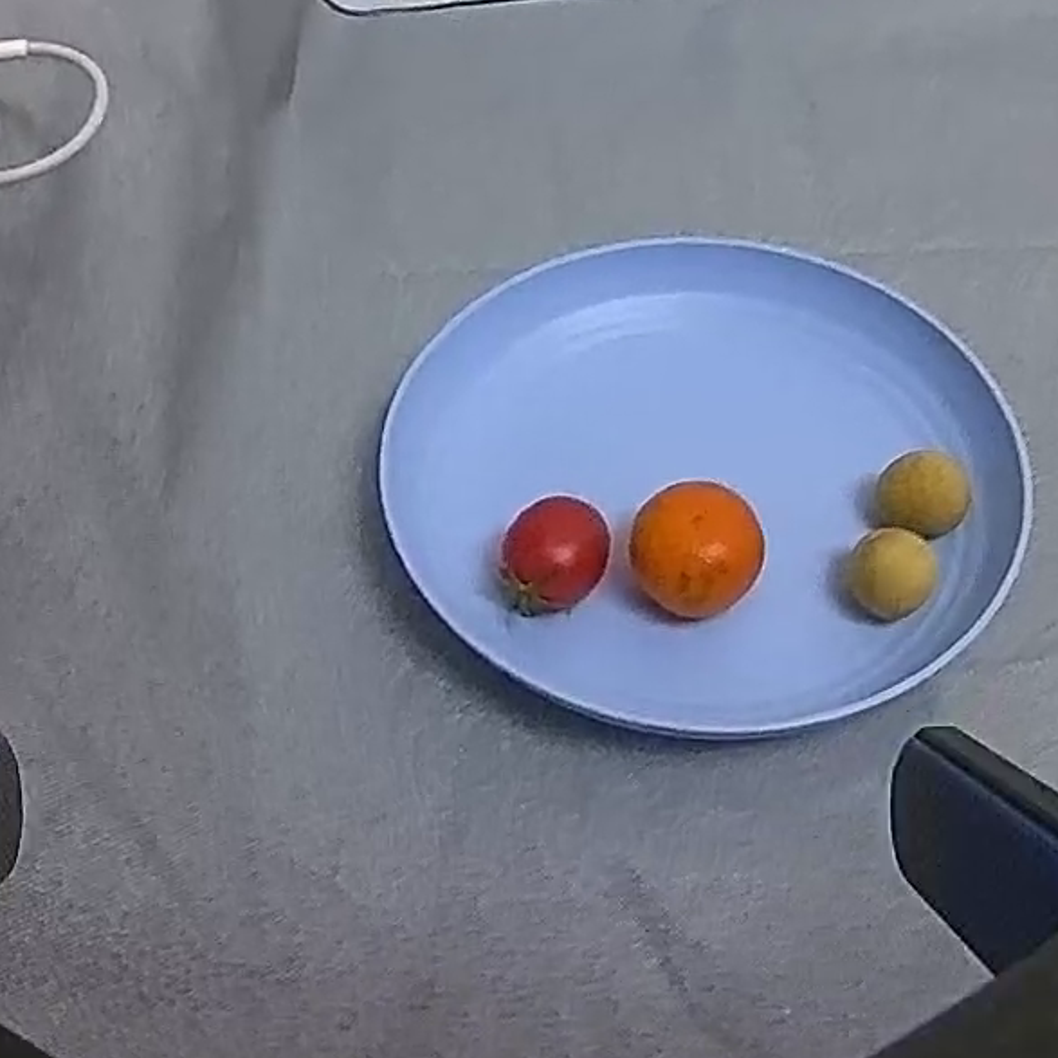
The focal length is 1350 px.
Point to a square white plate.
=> I can't find the square white plate in this picture.
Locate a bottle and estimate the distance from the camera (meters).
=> I can't spot any bottle.
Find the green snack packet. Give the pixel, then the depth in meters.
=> There isn't a green snack packet in this view.
Point to a blue plate.
=> (649,328)
At which pixel can you see the grey-covered counter, and how far away, in meters?
=> (145,437), 0.39 meters
